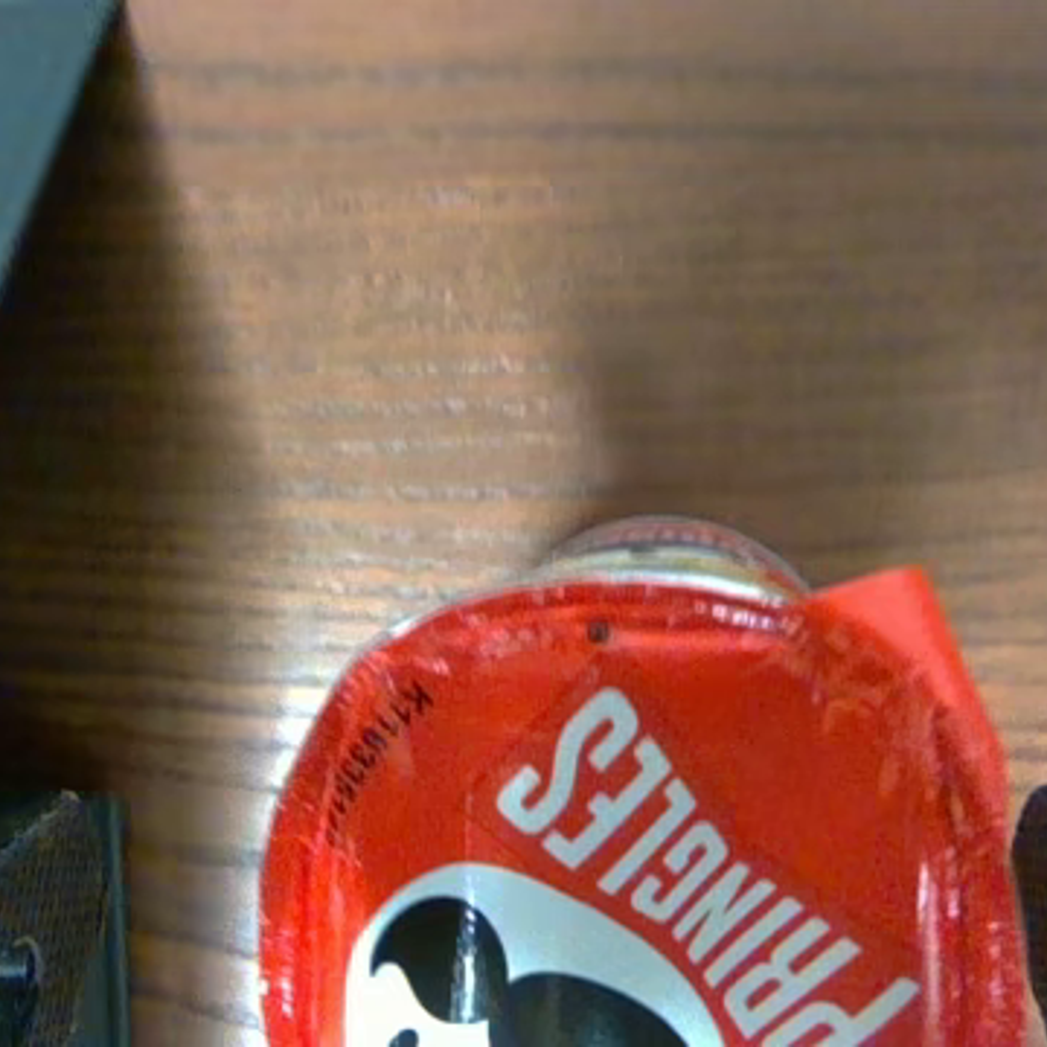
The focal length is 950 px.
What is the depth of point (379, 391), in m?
0.186
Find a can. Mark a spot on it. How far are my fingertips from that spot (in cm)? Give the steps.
Where the fingertips would meet: at (539, 866), depth ≈ 9.5 cm
Can: at (638, 824), depth ≈ 7.9 cm
Ahead = object depth - fingertip depth = 7.9 - 9.5 = -1.6 cm
Right of the fingertips ≈ 0.8 cm
Down from the fingertips ≈ -0.9 cm
Straight-line distance = sqrt(ahead^2 + right^2 + down^2) = sqrt((-1.6)^2 + 0.8^2 + (-0.9)^2) = 2.0 cm
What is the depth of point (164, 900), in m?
0.200
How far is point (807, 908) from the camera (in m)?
0.077
